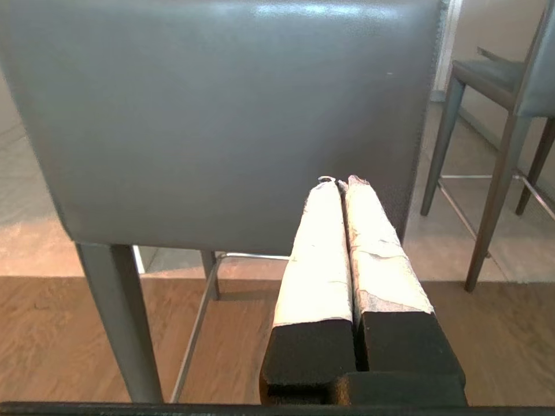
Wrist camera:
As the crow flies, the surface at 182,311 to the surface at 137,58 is 852 millimetres.
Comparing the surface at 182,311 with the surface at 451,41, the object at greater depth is the surface at 451,41.
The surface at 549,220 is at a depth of 1381 millimetres.
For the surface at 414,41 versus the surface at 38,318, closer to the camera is the surface at 414,41.
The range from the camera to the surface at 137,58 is 312 millimetres.
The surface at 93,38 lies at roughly 309 millimetres from the camera.
